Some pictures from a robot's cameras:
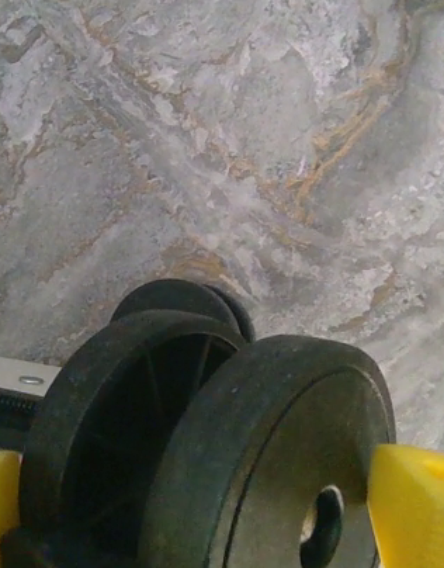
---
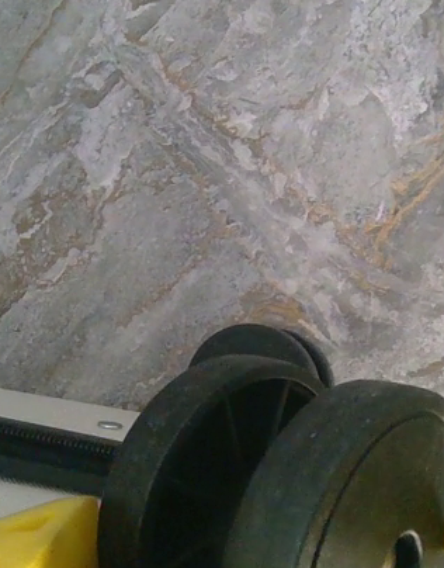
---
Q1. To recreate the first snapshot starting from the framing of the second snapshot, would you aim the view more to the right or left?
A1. right

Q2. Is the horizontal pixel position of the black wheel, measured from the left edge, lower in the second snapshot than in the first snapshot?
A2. no

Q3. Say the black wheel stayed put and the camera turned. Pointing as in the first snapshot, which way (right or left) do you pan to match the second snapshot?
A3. left

